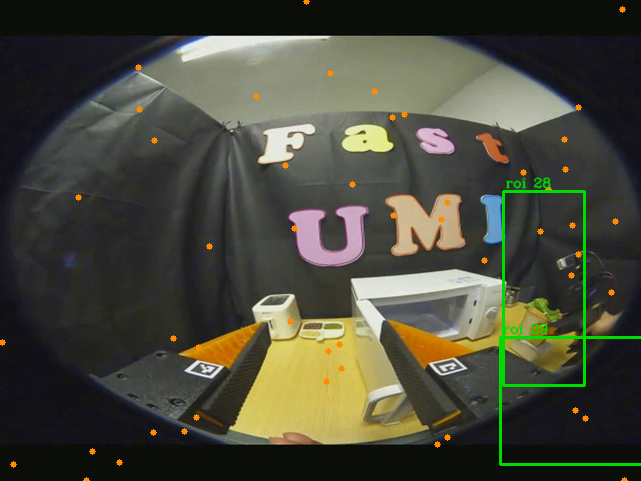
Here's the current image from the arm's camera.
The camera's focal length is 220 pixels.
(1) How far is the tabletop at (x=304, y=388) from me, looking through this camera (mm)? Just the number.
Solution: 383
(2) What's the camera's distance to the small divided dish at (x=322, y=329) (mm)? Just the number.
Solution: 726
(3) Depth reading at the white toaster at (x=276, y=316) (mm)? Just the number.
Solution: 607
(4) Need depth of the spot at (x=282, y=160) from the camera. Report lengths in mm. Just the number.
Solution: 827
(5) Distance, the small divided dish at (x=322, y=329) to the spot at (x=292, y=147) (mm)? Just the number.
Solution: 837
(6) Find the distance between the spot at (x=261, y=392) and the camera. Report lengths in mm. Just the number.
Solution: 358
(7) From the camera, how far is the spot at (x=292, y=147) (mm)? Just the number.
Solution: 819
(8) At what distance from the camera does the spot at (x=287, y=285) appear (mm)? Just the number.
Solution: 852
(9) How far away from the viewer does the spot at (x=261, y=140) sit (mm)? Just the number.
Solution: 828
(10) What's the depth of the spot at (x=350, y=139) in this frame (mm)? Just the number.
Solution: 800
